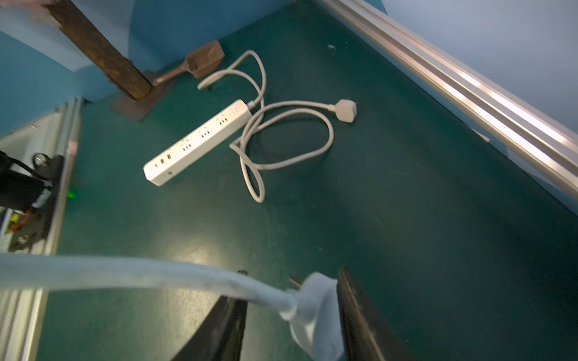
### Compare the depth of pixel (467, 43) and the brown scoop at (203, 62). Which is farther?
The brown scoop at (203, 62).

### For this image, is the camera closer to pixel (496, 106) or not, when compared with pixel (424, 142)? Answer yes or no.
Yes.

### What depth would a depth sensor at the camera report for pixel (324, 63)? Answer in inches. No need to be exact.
18 inches.

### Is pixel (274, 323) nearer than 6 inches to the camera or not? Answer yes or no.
No.

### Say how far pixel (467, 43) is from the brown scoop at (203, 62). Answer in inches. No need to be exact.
22 inches.

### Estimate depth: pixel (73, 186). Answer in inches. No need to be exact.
17 inches.

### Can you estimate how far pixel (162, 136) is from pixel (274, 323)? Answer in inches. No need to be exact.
17 inches.

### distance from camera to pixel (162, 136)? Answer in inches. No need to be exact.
18 inches.

